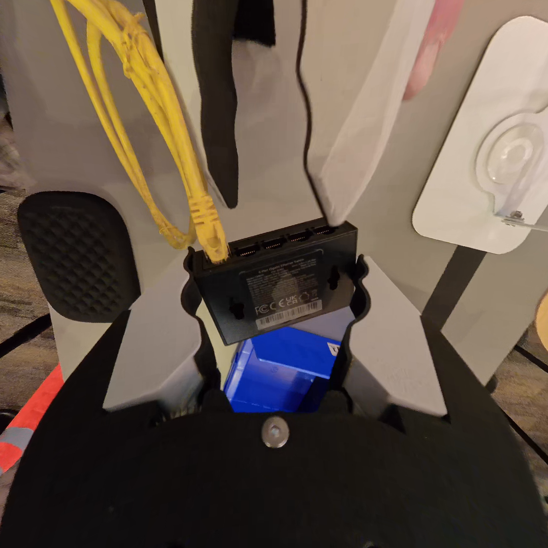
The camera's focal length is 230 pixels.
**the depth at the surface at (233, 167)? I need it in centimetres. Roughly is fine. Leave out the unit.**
10

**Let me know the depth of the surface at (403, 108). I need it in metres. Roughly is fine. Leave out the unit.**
0.26

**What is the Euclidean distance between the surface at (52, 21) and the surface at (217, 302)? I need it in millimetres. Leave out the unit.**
342

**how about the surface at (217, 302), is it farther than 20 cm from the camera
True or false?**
False.

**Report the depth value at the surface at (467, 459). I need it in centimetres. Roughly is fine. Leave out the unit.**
5

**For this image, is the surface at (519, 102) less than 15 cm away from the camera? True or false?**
False.

